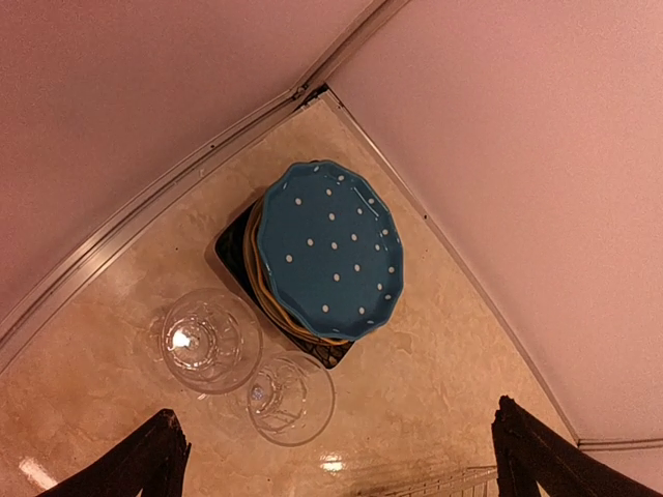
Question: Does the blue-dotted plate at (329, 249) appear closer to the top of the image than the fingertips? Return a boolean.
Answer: true

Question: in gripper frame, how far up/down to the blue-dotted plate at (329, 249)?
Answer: down: 8.6 centimetres

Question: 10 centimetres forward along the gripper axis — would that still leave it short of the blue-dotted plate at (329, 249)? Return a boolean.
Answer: true

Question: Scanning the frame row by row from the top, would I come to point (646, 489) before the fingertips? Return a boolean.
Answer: false

